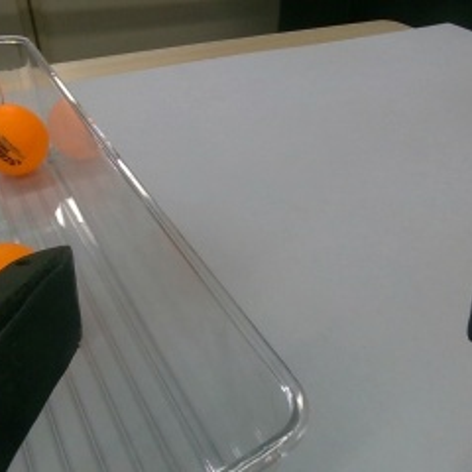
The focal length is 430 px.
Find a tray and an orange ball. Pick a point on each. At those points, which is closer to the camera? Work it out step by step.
Tray: at (176, 398), depth: about 16.5 cm
Orange ball: at (8, 128), depth: about 23.2 cm
Comparison: 16.5 < 23.2
Answer: tray
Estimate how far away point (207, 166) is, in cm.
28.6
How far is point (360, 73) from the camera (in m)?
0.43
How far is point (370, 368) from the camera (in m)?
0.18
